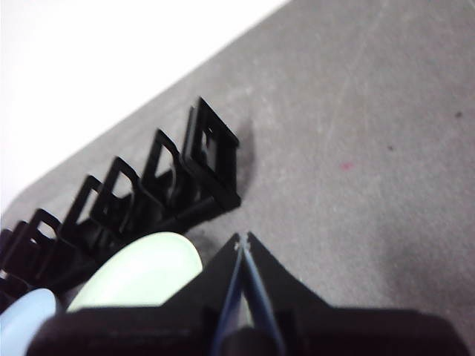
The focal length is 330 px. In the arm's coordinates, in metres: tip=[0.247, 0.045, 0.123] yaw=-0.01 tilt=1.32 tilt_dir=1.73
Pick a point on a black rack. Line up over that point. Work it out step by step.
Black rack: pixel (63, 259)
Spot straight below the gripper: (350, 353)
Offset right in the picture: about -0.370 m
Offset up in the picture: about 0.213 m
Picture right, in the arm's axes = (cos(yaw), sin(yaw)) = (cos(-0.01), sin(-0.01)) = (1.000, -0.010)
Picture up, in the arm's axes = (-sin(yaw), cos(yaw)) = (0.010, 1.000)
Move = offset right * picture right + offset up * picture up = -0.370 * (1.000, -0.010) + 0.213 * (0.010, 1.000) = (-0.368, 0.217) m
Goal = tip + move = (0.247, 0.045) + (-0.368, 0.217) = (-0.121, 0.262) m
Distance to move = sqrt((-0.368)^2 + 0.217^2) = 0.427 m
Lined up before moving (within 0.02 m)? 0.427 >= 0.02, so no
